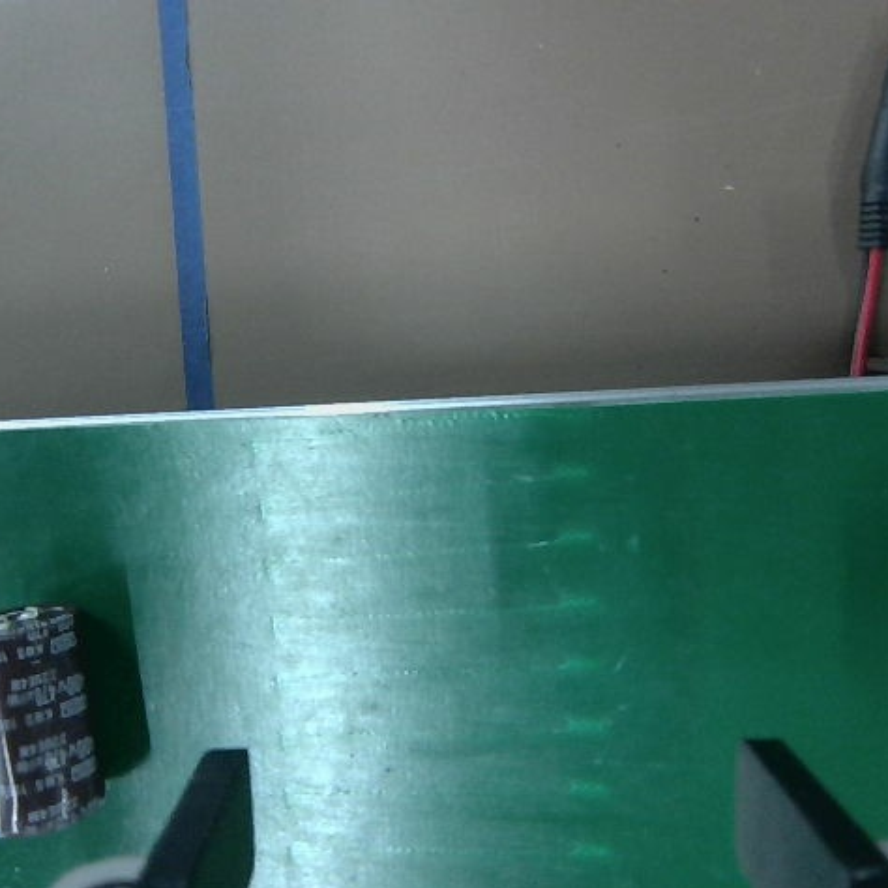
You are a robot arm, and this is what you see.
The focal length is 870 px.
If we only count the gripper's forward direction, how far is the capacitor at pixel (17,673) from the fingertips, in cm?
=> about 6.1 cm
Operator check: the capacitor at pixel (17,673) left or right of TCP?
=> left
